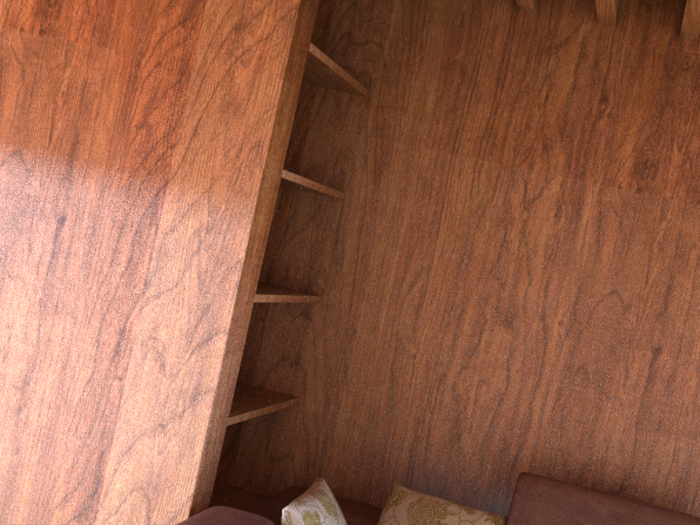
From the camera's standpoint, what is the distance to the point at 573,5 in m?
3.59

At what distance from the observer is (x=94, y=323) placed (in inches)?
121

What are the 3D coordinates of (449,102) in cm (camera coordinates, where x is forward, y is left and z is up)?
(369, -35, 56)

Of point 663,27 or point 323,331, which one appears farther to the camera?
point 323,331

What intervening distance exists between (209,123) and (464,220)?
41.6 inches

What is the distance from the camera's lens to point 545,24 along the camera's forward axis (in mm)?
3613

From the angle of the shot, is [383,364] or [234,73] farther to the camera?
[383,364]

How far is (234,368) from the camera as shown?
308 centimetres

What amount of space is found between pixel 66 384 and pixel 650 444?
1.90 metres

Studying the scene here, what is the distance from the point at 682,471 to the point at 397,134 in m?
1.54

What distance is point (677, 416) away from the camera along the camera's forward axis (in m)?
3.44

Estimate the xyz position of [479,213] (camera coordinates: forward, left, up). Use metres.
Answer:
(3.65, -0.46, 0.17)

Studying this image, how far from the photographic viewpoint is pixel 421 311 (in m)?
3.69

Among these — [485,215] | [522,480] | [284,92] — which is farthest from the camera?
[485,215]

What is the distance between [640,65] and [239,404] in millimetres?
1767

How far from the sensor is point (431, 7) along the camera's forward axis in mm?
3720

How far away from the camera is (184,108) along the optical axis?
120 inches

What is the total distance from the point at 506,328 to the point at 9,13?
73.4 inches

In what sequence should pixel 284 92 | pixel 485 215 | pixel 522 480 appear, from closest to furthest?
pixel 284 92
pixel 522 480
pixel 485 215

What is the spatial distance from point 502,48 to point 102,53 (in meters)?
1.36

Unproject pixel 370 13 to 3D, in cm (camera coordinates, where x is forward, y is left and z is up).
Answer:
(378, -8, 89)

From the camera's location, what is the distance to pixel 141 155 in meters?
3.06
